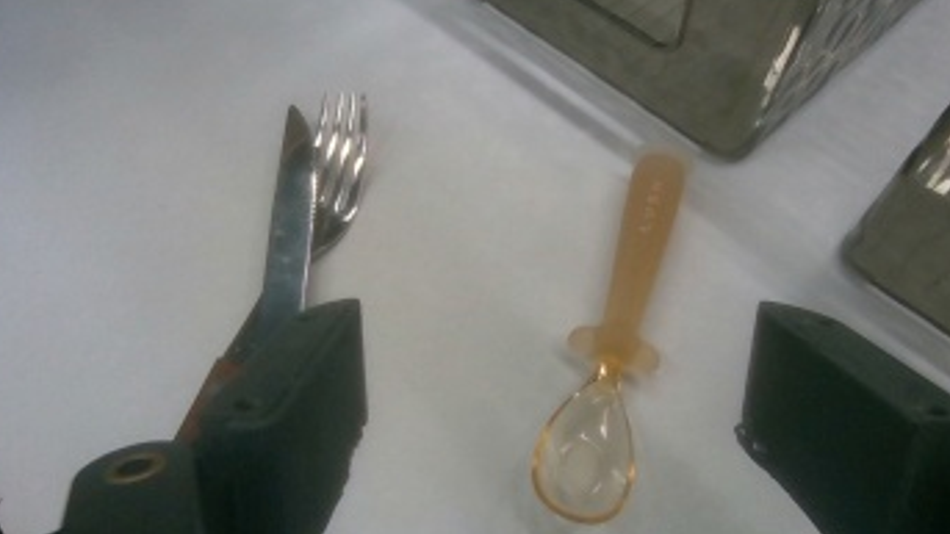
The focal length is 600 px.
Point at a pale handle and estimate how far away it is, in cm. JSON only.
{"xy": [610, 344], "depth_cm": 18.0}
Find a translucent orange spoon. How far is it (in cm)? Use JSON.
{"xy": [585, 460], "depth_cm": 17.2}
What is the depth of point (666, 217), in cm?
19.5
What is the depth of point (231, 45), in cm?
26.2
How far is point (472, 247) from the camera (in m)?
0.208
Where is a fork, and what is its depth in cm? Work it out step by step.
Location: (339, 136)
Endpoints: (311, 175), (361, 178)
Size in the image = √((361 - 311)² + (178 - 175)²) = 50 px
Actual size ≈ 1.8 cm
Depth = focal length × actual size / size in the image = 600 × 1.8 / 50 = 21.6 cm
